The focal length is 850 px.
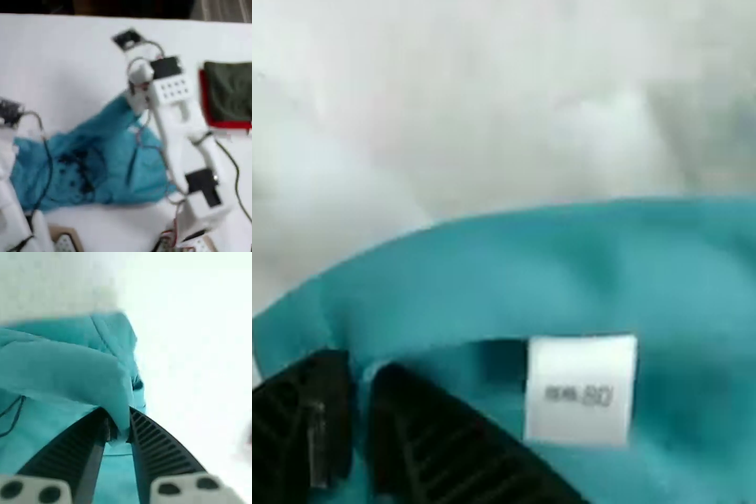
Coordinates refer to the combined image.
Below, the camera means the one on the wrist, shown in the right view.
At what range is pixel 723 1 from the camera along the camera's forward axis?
19.1cm

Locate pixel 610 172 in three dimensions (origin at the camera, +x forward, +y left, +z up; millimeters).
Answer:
(195, -24, 18)

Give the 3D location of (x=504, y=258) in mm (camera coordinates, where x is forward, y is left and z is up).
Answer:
(136, 0, -1)

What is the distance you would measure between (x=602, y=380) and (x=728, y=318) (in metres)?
0.02

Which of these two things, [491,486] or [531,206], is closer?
[491,486]

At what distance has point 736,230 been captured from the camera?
0.452ft

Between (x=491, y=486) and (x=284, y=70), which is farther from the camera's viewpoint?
(x=284, y=70)

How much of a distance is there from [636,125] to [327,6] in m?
0.09

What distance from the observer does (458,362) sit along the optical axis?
142mm

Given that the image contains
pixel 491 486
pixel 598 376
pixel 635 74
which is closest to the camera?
pixel 491 486

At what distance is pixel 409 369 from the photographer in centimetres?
13.7

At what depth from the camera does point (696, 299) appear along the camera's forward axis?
5.40 inches

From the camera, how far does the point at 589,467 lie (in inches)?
5.74

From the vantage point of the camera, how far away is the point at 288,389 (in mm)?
120

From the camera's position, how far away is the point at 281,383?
0.12 m

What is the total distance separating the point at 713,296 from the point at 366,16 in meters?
0.12

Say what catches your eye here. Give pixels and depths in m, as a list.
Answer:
- teal shirt (646, 297): 0.136 m
